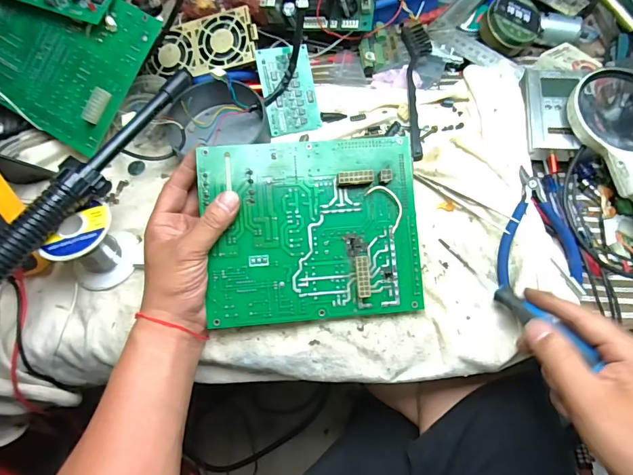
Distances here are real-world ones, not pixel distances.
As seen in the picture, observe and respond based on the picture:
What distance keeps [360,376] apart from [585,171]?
12.48 inches

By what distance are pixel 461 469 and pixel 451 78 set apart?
16.94 inches

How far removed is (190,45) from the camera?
1.491 ft

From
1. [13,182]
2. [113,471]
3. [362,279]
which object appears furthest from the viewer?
[13,182]

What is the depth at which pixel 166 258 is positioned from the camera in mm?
321

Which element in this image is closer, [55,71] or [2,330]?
[2,330]

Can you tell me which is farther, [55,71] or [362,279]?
[55,71]

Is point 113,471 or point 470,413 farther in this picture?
point 470,413

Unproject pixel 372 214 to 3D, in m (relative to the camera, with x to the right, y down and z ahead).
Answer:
(0.050, -0.021, 0.356)

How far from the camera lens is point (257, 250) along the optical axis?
347mm

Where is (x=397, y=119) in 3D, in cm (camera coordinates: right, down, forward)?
(9.2, -13.4, 45.2)

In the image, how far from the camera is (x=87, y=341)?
0.37 meters

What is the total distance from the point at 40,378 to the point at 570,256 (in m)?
0.53

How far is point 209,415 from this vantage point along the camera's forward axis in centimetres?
91.8

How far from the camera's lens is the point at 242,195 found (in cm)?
34.8

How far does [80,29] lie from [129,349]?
0.34 metres

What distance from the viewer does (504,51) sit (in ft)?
1.58

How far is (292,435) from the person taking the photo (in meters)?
0.92

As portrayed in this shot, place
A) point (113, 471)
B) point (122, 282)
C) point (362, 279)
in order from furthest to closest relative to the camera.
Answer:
point (122, 282) > point (362, 279) > point (113, 471)

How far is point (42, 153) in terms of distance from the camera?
0.43 meters

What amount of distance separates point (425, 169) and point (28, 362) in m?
0.43

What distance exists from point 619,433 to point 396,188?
23.2 centimetres

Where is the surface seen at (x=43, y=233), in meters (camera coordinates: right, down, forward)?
(-0.225, -0.004, 0.327)
